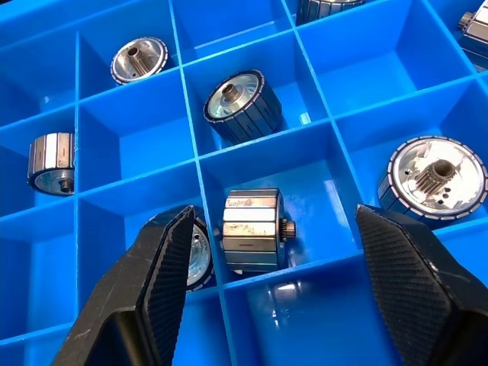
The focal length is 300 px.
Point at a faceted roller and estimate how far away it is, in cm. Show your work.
Position in the image: (252, 228)
Edge pixels: (223, 230), (295, 230)
Apparent size = 295 − 223 = 72 px
Real size ≈ 2.8 cm
Distance = focal length × real size / apparent size = 300 × 2.8 / 72 = 11.7 cm
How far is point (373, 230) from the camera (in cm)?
9.1
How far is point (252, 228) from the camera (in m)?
0.109
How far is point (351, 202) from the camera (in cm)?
12.0
